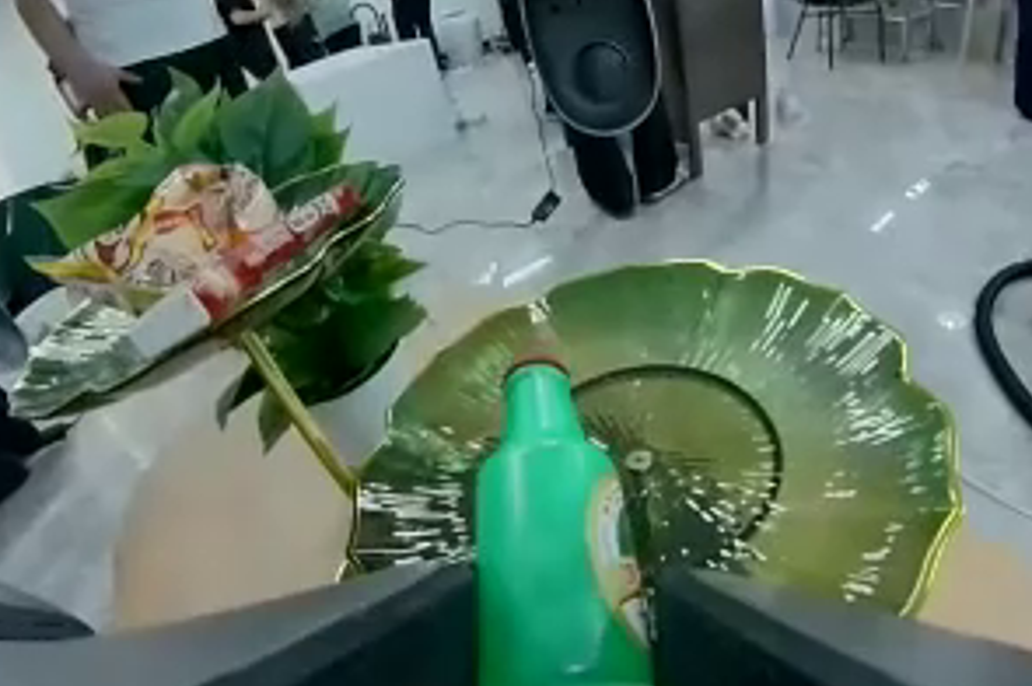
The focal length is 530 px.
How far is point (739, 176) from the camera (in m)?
1.782
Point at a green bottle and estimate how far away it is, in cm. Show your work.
Pixel: (561, 540)
Opposite edges: (473, 546), (624, 542)
Span in the image = √((624 - 473)² + (546 - 542)²) = 151 px
True span ≈ 3.4 cm
Depth = focal length × true span / span in the image = 530 × 3.4 / 151 = 11.9 cm
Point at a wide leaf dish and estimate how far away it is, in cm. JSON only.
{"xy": [869, 442], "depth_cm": 15.9}
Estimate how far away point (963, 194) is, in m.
1.427
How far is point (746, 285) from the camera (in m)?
0.229
